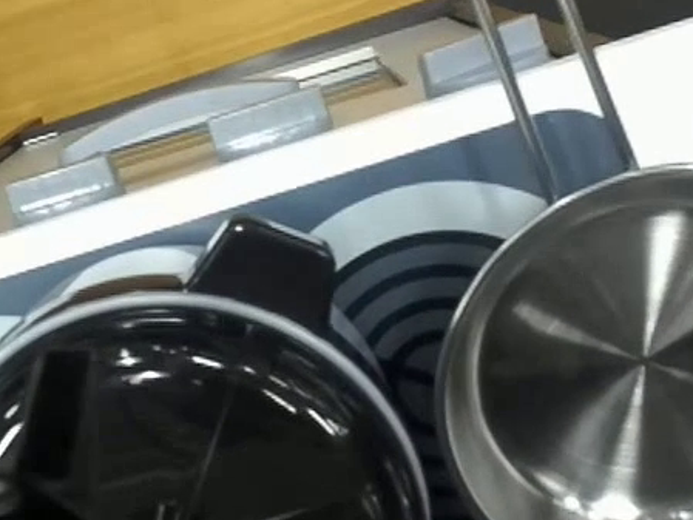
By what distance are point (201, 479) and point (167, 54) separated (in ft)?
1.902

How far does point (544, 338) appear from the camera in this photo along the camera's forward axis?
318mm

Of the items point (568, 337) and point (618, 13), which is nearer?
point (568, 337)

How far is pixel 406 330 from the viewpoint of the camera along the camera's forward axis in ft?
1.057

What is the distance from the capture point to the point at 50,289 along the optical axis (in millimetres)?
312

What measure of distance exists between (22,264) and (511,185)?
0.446 feet

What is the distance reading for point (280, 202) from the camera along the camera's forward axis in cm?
31.1

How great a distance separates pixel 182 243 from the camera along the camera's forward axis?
305 mm

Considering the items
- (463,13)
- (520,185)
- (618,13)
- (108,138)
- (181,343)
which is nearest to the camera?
(181,343)

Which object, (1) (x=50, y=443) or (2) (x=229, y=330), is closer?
(1) (x=50, y=443)

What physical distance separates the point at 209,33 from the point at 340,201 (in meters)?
0.513

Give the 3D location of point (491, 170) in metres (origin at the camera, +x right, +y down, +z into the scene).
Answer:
(0.038, -0.024, 0.311)

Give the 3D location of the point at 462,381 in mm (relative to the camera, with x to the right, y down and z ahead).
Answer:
(31, 33, 314)

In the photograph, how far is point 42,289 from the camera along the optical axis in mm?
311

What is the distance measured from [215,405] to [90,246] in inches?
2.92

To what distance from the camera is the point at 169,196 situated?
0.310 meters

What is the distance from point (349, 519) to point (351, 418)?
2.4 centimetres

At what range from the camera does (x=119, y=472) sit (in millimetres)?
257

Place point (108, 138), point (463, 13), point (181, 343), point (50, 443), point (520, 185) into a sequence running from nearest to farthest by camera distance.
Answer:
point (50, 443)
point (181, 343)
point (520, 185)
point (108, 138)
point (463, 13)

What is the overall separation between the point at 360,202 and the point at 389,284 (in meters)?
0.025

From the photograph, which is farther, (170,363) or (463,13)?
(463,13)

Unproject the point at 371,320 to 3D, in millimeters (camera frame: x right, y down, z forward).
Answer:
(6, 17, 322)

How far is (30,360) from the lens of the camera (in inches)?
9.79
